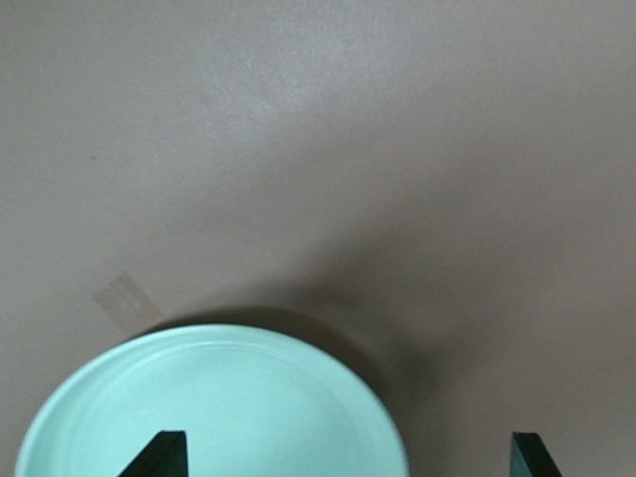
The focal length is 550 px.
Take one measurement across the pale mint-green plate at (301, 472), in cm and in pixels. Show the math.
Actual size ~ 18.8 cm
Edges: (21, 448), (402, 448)
Size in the image = 402 - 21 = 381 px
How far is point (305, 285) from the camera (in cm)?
29.0
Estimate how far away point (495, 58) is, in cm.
27.7
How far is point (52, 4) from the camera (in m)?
0.25
